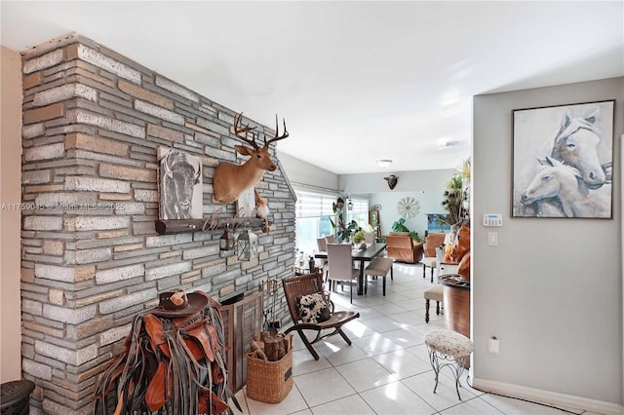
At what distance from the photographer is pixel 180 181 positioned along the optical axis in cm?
208

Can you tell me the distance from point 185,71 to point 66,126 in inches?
30.4

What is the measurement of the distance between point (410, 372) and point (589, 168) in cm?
219

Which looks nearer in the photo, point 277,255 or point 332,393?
point 332,393

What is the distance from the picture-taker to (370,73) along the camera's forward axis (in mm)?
2004

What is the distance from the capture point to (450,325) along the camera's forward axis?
2977mm

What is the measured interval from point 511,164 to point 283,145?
2830 mm

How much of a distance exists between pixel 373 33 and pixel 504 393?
2.81m

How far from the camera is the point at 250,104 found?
8.46 feet

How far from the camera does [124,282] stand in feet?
5.66

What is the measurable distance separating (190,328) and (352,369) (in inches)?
71.0

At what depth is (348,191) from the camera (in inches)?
312

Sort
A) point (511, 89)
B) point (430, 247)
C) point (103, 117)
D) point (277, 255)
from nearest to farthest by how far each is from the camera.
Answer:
1. point (103, 117)
2. point (511, 89)
3. point (277, 255)
4. point (430, 247)

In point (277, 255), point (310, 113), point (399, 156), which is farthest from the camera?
point (399, 156)

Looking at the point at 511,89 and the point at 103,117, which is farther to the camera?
the point at 511,89

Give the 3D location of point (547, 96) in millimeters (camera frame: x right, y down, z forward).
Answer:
(1818, -855, 2262)

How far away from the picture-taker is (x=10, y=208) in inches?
64.0

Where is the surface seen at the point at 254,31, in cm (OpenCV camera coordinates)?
(-30, -92, 153)

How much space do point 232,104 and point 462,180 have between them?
2.86 m

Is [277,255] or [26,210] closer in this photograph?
[26,210]

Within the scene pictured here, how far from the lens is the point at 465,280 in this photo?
286cm

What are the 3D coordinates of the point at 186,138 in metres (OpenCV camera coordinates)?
(-0.94, -0.52, 2.20)

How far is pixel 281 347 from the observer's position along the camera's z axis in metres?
2.34
